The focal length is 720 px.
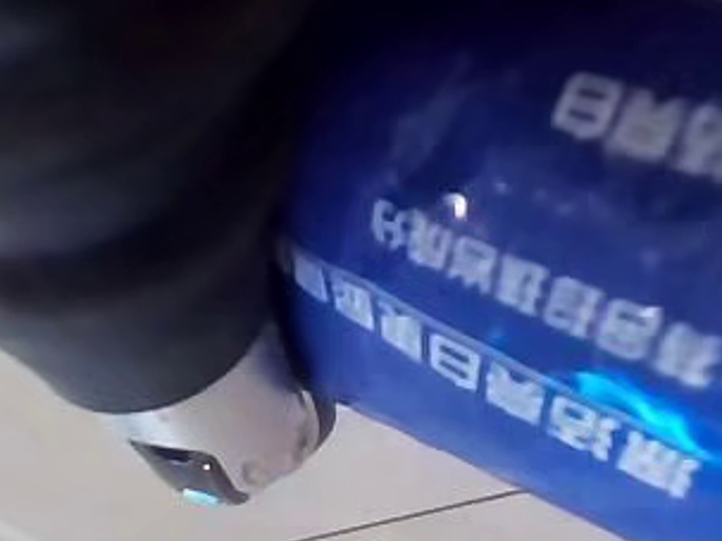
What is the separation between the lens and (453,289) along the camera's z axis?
0.219ft

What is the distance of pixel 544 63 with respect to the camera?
6.6 centimetres

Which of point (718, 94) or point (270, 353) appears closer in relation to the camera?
point (718, 94)

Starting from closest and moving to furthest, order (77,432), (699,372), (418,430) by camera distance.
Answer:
(699,372) < (418,430) < (77,432)

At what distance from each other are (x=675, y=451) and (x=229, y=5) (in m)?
0.050

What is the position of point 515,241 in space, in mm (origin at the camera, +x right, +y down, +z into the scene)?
(13, -2, 63)

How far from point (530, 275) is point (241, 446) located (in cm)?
4.3

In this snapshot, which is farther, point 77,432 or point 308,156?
point 77,432

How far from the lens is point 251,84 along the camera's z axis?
0.064 meters

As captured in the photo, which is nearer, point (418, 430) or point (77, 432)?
point (418, 430)

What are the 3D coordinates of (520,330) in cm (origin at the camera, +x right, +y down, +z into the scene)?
(1.4, 0.5, 6.4)

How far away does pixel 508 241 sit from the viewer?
6.4cm

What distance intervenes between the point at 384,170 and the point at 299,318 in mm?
22

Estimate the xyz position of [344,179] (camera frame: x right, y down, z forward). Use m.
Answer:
(-0.002, -0.009, 0.072)

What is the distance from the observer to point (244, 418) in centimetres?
8.4

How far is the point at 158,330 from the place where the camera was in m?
0.070

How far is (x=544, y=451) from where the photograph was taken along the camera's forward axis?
69mm

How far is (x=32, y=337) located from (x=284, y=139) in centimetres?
3.1

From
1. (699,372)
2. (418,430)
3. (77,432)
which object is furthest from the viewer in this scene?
(77,432)

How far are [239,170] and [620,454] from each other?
0.142ft

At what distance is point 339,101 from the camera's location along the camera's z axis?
72 millimetres

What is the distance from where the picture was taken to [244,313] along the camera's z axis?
79 millimetres

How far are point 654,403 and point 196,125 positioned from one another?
0.045 meters
